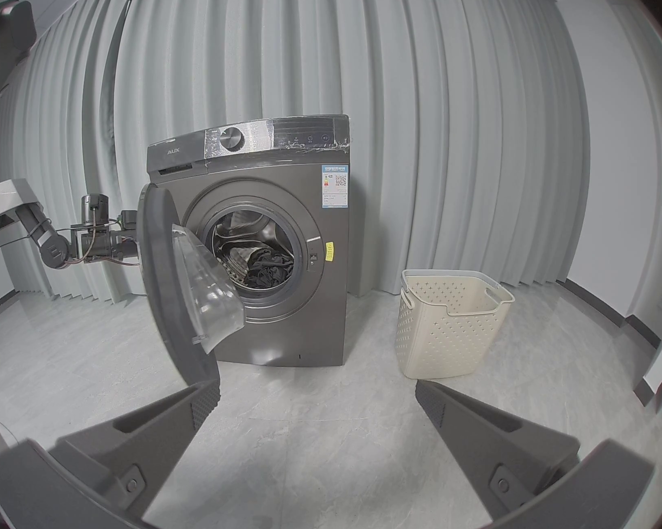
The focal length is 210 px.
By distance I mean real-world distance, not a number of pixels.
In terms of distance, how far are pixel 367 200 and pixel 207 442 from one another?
120.0cm

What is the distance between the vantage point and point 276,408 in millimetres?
595

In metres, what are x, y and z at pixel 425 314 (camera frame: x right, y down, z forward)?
(0.286, 0.146, 0.600)

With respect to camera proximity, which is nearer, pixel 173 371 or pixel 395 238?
pixel 173 371

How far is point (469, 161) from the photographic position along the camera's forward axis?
1022 mm

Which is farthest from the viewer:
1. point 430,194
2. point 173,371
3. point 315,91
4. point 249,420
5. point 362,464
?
point 430,194

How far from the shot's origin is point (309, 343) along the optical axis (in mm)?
711

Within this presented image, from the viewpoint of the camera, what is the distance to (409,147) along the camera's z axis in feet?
3.266

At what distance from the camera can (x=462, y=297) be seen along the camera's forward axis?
32.61 inches

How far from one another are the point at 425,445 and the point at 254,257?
862mm

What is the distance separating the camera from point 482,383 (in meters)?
0.652

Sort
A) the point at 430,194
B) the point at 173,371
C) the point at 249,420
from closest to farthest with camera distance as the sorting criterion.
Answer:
the point at 249,420 < the point at 173,371 < the point at 430,194

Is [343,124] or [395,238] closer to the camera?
[343,124]

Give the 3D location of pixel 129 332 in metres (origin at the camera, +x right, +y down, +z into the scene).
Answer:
(-1.133, 0.376, 0.845)

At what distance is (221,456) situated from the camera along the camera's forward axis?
41.0 cm

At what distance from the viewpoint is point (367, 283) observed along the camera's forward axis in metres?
1.272

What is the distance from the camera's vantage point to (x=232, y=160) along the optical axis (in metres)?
0.481

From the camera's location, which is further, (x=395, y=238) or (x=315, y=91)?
(x=395, y=238)

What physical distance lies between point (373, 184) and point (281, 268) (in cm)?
67.7

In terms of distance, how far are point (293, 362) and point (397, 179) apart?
1027mm

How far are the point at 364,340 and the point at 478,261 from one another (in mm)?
969

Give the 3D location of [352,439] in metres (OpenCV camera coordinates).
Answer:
(0.073, 0.514, 0.502)

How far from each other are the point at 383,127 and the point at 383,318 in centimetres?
100.4
